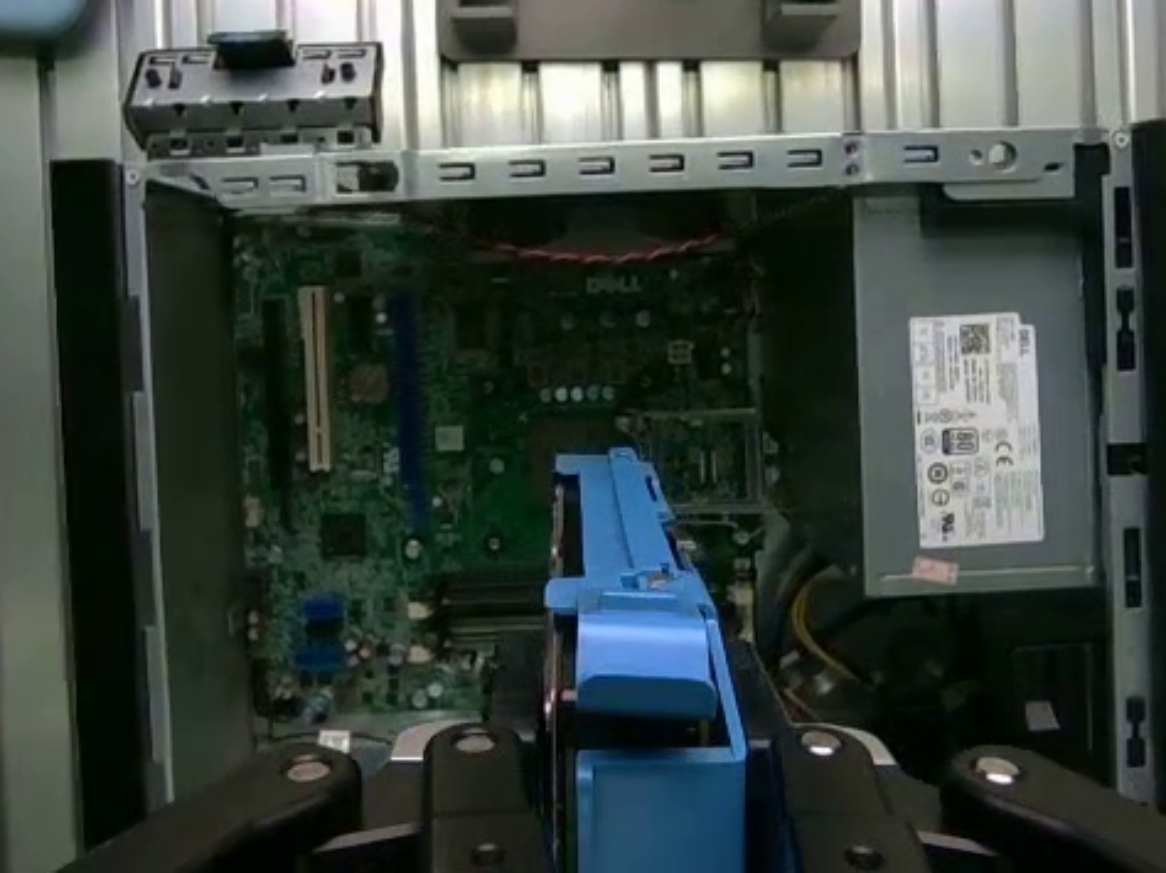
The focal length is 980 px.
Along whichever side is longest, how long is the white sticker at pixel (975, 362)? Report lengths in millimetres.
77 mm.
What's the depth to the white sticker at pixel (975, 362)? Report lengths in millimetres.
327 mm.
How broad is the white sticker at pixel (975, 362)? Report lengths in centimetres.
4.1 cm.
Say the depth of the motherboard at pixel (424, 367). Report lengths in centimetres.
46.5 cm.
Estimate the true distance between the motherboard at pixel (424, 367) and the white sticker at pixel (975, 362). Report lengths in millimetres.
248 mm.
